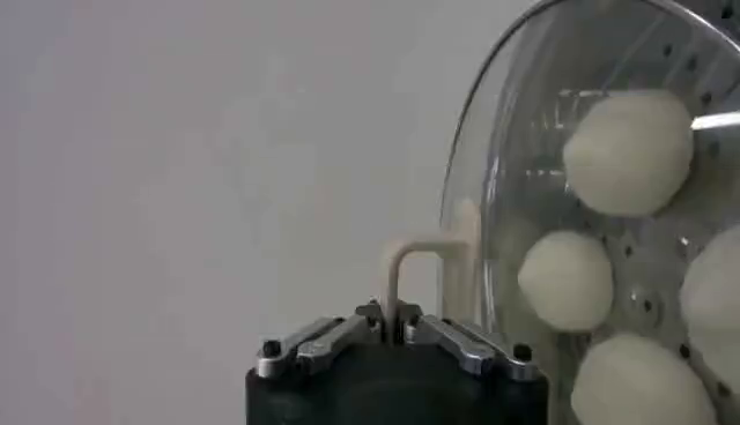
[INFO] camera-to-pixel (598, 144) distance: 22.1 cm
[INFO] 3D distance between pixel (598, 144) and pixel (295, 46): 40.4 cm
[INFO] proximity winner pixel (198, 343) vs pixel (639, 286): pixel (639, 286)
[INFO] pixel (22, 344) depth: 57.8 cm
